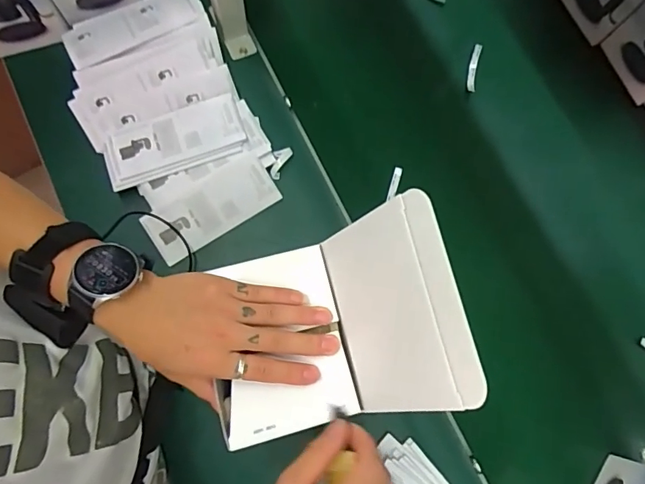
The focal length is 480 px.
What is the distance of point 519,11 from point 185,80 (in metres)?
0.559

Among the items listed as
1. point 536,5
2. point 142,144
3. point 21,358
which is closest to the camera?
point 21,358

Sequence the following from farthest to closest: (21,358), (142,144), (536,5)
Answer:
(536,5) → (142,144) → (21,358)

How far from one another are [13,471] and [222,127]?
467 mm

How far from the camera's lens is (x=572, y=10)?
2.475 feet

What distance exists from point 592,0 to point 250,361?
73.7cm

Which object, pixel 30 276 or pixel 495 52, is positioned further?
pixel 495 52

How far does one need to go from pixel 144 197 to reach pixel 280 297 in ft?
1.142

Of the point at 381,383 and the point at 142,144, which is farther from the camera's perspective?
the point at 142,144

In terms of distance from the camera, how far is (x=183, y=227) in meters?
0.650

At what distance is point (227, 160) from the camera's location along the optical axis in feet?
2.169

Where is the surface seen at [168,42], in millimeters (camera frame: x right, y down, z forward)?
(-211, -273, 654)

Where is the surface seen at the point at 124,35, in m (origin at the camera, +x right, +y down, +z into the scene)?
(-0.271, -0.283, 0.653)

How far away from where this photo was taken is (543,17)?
779 mm

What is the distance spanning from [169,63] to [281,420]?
1.647 ft

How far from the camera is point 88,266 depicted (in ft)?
1.166

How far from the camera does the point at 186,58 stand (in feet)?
2.162

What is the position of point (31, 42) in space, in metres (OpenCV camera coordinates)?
(-0.412, -0.283, 0.674)

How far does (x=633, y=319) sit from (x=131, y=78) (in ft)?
2.528

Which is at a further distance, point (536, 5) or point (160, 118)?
point (536, 5)

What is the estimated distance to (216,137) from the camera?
65.5 cm

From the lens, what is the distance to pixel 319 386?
1.301ft

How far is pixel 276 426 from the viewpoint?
38.7 centimetres
